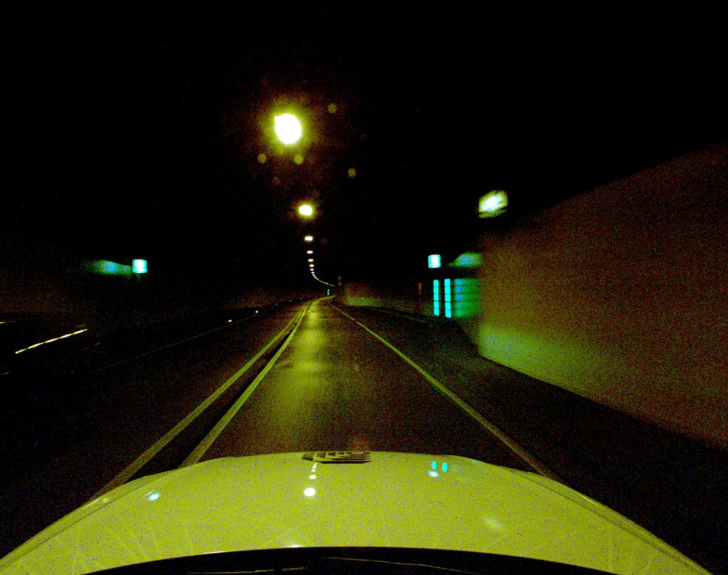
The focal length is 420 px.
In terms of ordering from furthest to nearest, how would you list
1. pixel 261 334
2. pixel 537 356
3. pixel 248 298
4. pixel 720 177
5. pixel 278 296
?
1. pixel 278 296
2. pixel 248 298
3. pixel 261 334
4. pixel 537 356
5. pixel 720 177

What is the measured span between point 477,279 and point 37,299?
32.9 ft

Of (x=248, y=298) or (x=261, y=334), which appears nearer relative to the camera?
(x=261, y=334)

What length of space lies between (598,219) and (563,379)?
224cm

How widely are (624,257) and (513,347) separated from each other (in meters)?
3.14

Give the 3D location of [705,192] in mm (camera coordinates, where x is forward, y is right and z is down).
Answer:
(3865, 2912, -800)

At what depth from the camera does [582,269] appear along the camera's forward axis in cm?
560

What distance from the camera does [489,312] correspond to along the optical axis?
8756 mm

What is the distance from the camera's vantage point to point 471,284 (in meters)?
11.8

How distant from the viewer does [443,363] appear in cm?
834

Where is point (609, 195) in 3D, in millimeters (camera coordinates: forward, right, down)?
(5090, 2794, -1042)

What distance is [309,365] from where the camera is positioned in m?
8.74

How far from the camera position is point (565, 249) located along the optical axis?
19.7 feet

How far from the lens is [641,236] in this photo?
460cm

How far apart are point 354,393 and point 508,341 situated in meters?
3.22

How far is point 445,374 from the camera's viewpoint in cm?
773

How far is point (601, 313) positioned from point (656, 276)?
0.94 m

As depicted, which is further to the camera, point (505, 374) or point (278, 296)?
point (278, 296)

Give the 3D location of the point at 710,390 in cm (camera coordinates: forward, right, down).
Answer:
(386, 296, 88)

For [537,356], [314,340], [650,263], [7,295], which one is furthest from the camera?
[314,340]

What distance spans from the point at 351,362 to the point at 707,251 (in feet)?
21.2

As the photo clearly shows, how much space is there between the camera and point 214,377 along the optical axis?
7549mm

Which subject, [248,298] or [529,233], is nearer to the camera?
[529,233]
